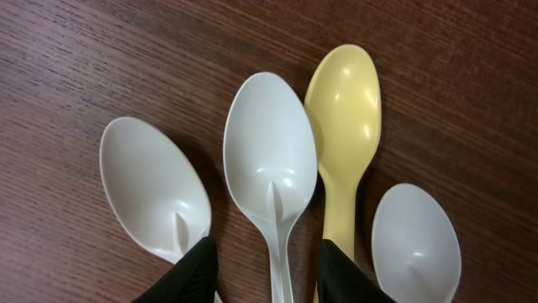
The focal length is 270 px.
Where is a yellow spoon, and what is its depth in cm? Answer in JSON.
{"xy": [342, 100], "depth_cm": 11.4}
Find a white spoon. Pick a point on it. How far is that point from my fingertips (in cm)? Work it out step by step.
Where the fingertips would meet: pixel (265, 250), depth ≈ 9.5 cm
White spoon: pixel (270, 147), depth ≈ 10.7 cm
Forward = object depth - fingertip depth = 10.7 - 9.5 = 1.2 cm
Right of the fingertips ≈ 0.2 cm
Down from the fingertips ≈ -3.6 cm
Distance = √(forward² + right² + down²) = √(1.2² + 0.2² + (-3.6)²) = 3.8 cm
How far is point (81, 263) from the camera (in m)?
0.12
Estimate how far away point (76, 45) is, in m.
0.11
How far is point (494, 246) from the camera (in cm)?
12.6
